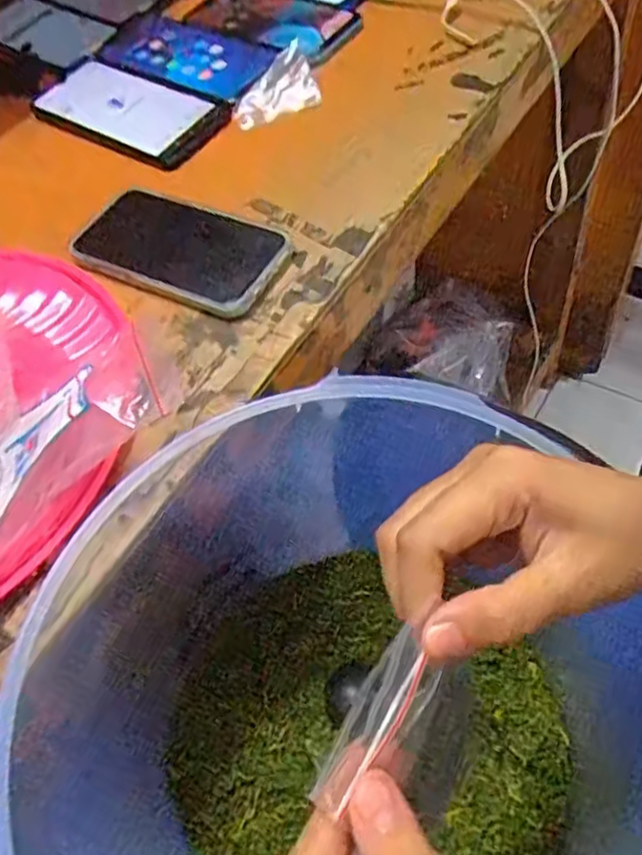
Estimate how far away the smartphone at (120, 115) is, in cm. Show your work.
Edges: (52, 87), (206, 143)
Real size across the line of sight ≈ 13.3 cm
Size in the image = √((206 − 52)² + (143 − 87)²) = 164 px
Focal length ≈ 670 px
Distance = focal length × real size ÷ size in the image = 670 × 13.3 ÷ 164 = 54.3 cm
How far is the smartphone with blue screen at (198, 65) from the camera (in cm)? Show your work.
Edges: (115, 35), (258, 78)
Real size across the line of sight ≈ 12.8 cm
Size in the image = √((258 − 115)² + (78 − 35)²) = 149 px
Distance = focal length × real size ÷ size in the image = 670 × 12.8 ÷ 149 = 57.6 cm
